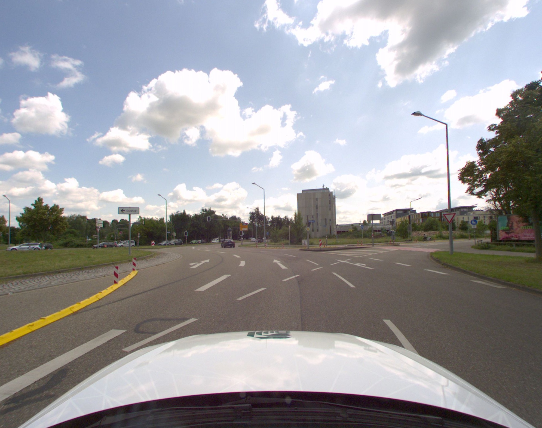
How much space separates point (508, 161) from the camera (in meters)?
13.2

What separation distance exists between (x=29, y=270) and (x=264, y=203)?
119 ft

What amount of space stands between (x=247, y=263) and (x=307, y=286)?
21.3 ft

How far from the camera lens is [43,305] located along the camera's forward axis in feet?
16.8

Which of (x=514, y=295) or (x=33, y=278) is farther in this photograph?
(x=33, y=278)

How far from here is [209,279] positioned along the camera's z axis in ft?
27.2

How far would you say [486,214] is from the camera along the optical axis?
29151 mm

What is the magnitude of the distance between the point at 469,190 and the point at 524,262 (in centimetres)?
471

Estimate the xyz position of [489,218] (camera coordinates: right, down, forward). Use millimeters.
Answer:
(23716, 563, 29390)

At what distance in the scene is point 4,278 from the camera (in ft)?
25.5

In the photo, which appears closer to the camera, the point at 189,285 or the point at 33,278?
the point at 189,285

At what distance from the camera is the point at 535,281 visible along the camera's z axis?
24.9ft

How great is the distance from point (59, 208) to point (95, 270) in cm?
5751

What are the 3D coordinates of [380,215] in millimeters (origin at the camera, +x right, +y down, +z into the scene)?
(13867, 256, 33822)

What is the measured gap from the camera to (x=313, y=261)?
596 inches

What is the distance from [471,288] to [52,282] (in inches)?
469

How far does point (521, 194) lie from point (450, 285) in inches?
403

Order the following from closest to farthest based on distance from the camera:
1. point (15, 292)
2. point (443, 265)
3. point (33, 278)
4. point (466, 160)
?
1. point (15, 292)
2. point (33, 278)
3. point (443, 265)
4. point (466, 160)

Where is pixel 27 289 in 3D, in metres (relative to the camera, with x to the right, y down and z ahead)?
(-6.42, 1.97, 6.68)

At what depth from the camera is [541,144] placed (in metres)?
12.3

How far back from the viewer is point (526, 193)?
13.5 m

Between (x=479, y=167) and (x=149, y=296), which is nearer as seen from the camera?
(x=149, y=296)

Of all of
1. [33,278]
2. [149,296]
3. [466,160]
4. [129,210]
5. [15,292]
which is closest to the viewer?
[149,296]
